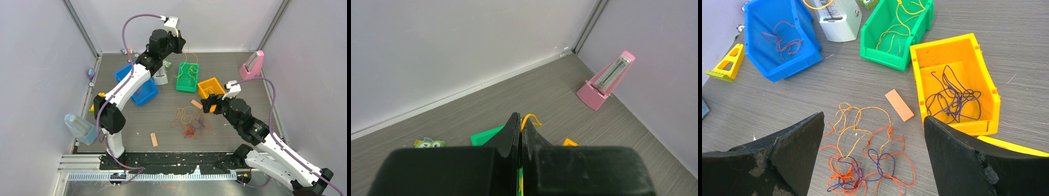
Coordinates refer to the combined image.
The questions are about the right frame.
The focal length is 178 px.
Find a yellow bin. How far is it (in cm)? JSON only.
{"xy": [955, 41], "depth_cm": 33.0}
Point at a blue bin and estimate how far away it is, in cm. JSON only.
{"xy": [783, 68], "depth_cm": 44.9}
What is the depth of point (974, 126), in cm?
29.8
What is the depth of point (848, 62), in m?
0.471
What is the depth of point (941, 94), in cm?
37.2
